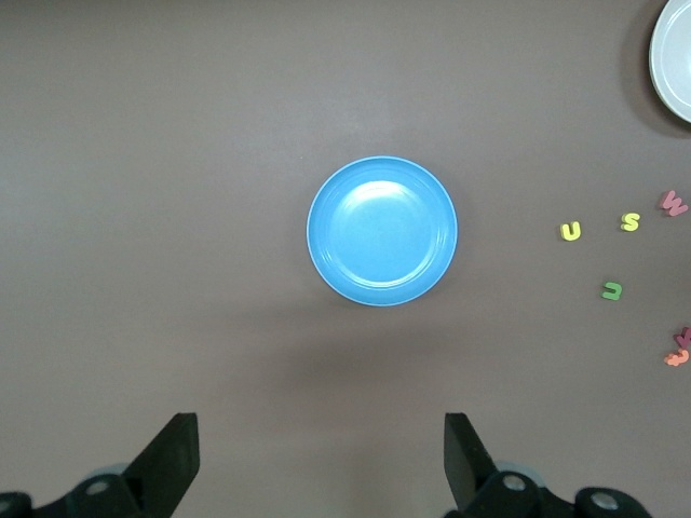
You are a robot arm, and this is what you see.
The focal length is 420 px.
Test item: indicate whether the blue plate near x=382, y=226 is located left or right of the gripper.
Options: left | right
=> right
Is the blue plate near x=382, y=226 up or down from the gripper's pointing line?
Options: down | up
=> up
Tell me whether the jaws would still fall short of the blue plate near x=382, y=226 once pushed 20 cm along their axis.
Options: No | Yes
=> Yes
